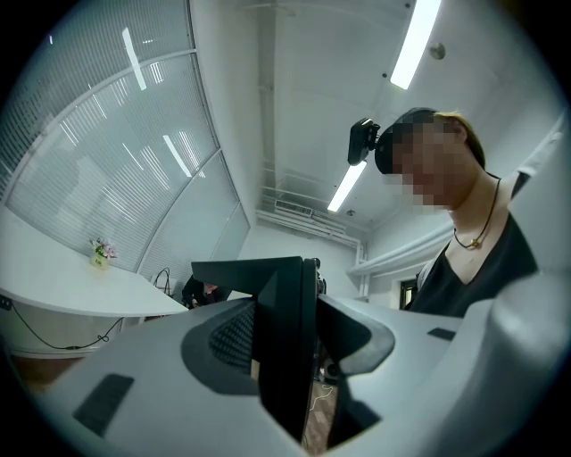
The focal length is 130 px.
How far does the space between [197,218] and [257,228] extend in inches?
82.61

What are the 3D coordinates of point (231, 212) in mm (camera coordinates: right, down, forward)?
(-924, -283, 2205)

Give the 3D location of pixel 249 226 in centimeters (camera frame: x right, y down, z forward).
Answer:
(-89.7, -7.7, 327.3)

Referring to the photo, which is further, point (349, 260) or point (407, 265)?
point (349, 260)

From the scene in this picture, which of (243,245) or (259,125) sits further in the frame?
(243,245)

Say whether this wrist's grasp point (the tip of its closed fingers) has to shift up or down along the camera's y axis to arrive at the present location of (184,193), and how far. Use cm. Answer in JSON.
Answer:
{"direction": "up", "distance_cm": 40.5}

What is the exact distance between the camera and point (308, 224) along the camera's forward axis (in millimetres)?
3191

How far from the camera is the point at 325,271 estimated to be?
318.9 centimetres

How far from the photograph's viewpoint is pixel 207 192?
145.9 cm

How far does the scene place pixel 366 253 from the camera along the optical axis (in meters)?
3.143

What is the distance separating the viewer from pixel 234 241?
2601mm

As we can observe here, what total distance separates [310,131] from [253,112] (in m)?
0.926

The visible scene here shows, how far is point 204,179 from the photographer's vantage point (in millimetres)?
1349

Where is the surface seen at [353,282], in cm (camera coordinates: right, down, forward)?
(175.0, 136.7, 312.0)

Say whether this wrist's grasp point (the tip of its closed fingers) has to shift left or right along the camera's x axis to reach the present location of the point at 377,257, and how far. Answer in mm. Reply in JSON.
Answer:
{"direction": "right", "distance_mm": 1650}

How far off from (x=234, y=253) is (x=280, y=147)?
7.546 ft

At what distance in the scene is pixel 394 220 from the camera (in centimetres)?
245.6

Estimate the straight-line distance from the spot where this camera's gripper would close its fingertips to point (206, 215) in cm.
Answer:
178.9

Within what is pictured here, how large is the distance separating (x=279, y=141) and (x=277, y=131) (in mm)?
187

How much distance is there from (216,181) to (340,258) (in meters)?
3.280

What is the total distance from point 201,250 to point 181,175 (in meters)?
0.991

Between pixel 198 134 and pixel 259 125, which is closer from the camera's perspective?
pixel 198 134

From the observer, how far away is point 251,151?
208.5 centimetres

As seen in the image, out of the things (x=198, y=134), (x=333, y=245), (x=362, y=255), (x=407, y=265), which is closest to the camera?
(x=198, y=134)

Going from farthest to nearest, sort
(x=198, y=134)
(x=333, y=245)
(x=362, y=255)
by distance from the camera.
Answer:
(x=333, y=245)
(x=362, y=255)
(x=198, y=134)

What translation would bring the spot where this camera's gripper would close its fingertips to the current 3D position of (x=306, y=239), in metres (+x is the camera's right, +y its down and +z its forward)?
(0.547, 0.221, 3.434)

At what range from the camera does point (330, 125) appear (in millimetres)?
1652
